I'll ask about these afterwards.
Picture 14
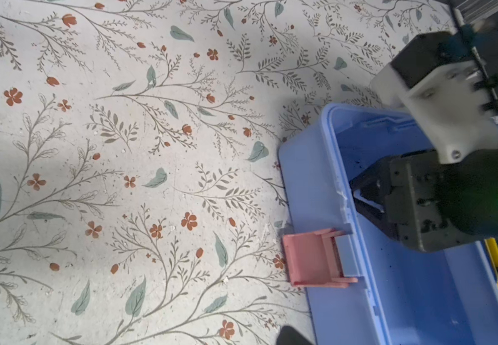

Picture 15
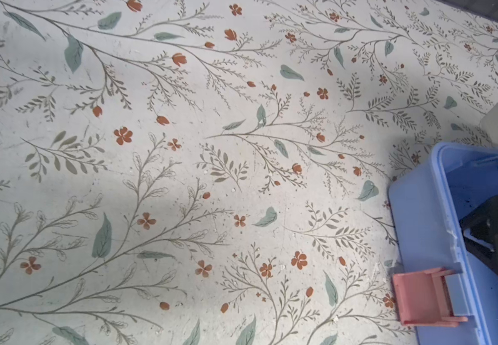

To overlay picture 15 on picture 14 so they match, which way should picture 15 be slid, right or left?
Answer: left
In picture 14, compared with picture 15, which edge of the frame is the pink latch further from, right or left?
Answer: right
